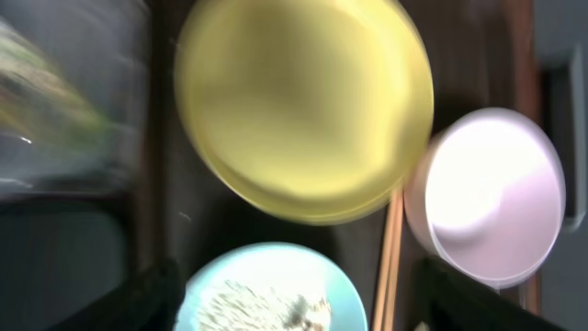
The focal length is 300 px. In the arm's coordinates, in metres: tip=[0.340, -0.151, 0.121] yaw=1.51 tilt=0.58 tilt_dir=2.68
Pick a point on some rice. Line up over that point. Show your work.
Rice: at (240, 307)
Going straight down, the gripper lands at: (251, 224)
Offset right in the picture ≈ -0.007 m
Offset up in the picture ≈ -0.058 m
Picture right, in the arm's axes = (cos(yaw), sin(yaw)) = (cos(1.51), sin(1.51)) = (0.061, 0.998)
Picture up, in the arm's axes = (-sin(yaw), cos(yaw)) = (-0.998, 0.061)
Move = offset right · picture right + offset up · picture up = -0.007 · (0.061, 0.998) + (-0.058) · (-0.998, 0.061) = (0.057, -0.011) m
Goal = tip + move = (0.340, -0.151) + (0.057, -0.011) = (0.397, -0.162) m
Length of the move = √(0.057² + (-0.011)²) = 0.058 m
Lined up to begin with (within 0.02 m)? 0.058 ≥ 0.02, so no
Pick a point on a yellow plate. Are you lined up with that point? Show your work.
Yellow plate: at (305, 84)
Going straight down, the gripper lands at: (251, 224)
Offset right in the picture ≈ 0.038 m
Offset up in the picture ≈ 0.105 m
Picture right, in the arm's axes = (cos(yaw), sin(yaw)) = (cos(1.51), sin(1.51)) = (0.061, 0.998)
Picture up, in the arm's axes = (-sin(yaw), cos(yaw)) = (-0.998, 0.061)
Move = offset right · picture right + offset up · picture up = 0.038 · (0.061, 0.998) + 0.105 · (-0.998, 0.061) = (-0.102, 0.044) m
Goal = tip + move = (0.340, -0.151) + (-0.102, 0.044) = (0.238, -0.107) m
Length of the move = √((-0.102)² + 0.044²) = 0.111 m
Lined up (within 0.02 m)? 0.111 ≥ 0.02, so no
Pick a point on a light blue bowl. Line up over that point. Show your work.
Light blue bowl: at (268, 261)
Going straight down, the gripper lands at: (251, 224)
Offset right in the picture ≈ 0.013 m
Offset up in the picture ≈ -0.026 m
Picture right, in the arm's axes = (cos(yaw), sin(yaw)) = (cos(1.51), sin(1.51)) = (0.061, 0.998)
Picture up, in the arm's axes = (-sin(yaw), cos(yaw)) = (-0.998, 0.061)
Move = offset right · picture right + offset up · picture up = 0.013 · (0.061, 0.998) + (-0.026) · (-0.998, 0.061) = (0.027, 0.011) m
Goal = tip + move = (0.340, -0.151) + (0.027, 0.011) = (0.367, -0.140) m
Length of the move = √(0.027² + 0.011²) = 0.029 m
Lined up to begin with (within 0.02 m)? 0.029 ≥ 0.02, so no
